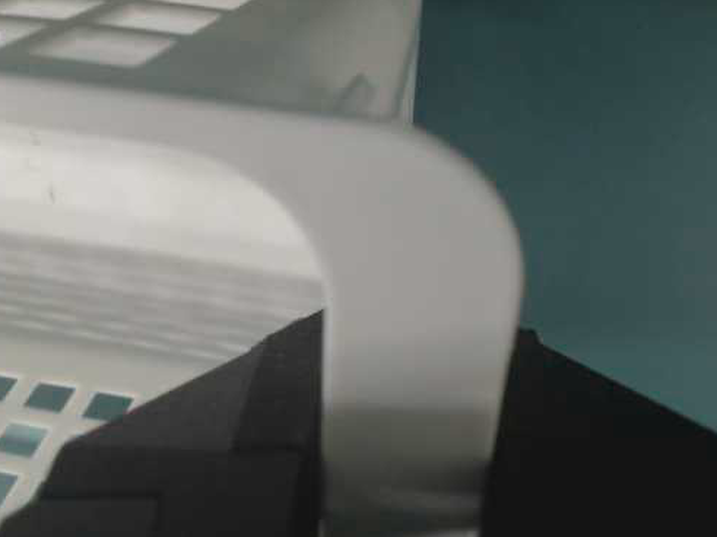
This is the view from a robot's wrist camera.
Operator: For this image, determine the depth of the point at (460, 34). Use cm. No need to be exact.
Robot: The point at (460, 34) sits about 21cm away.
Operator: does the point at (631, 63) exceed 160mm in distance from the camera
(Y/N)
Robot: Y
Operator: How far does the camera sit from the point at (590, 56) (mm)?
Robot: Somewhere near 209mm.
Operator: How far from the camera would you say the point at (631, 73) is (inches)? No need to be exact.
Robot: It's about 8in away.
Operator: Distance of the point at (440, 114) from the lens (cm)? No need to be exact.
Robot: Somewhere near 22cm.
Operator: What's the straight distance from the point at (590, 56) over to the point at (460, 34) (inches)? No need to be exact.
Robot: Best guess: 1in.
